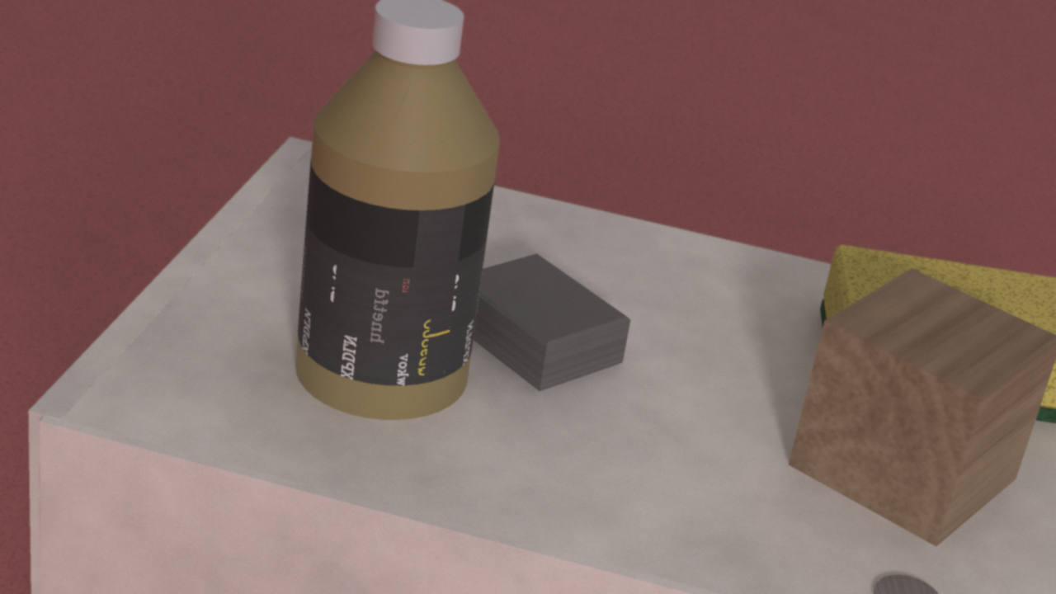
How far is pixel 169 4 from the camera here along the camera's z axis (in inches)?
86.74

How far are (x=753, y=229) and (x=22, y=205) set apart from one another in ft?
2.479

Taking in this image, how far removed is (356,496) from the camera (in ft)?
1.944

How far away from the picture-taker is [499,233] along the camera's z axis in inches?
30.33

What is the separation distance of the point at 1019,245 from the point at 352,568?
1459mm

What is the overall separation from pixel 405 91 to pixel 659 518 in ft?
0.560

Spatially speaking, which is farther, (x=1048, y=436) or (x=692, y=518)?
(x=1048, y=436)

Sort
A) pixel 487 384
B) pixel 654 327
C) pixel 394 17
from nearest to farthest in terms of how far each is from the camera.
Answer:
pixel 394 17 < pixel 487 384 < pixel 654 327

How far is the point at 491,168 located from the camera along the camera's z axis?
607mm

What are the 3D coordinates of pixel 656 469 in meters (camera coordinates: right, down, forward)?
(0.046, 0.062, 0.630)

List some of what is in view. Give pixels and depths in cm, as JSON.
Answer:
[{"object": "bottle", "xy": [397, 223], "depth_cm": 59.4}]

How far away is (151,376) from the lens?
2.095 ft

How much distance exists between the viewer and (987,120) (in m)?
2.227

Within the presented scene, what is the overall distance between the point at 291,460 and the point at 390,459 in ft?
0.114

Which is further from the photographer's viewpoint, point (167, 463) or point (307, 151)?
point (307, 151)

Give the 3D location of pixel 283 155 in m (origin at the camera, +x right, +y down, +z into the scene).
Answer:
(-0.114, -0.066, 0.808)

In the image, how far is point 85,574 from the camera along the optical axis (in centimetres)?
63.4

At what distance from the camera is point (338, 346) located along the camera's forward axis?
24.53 inches
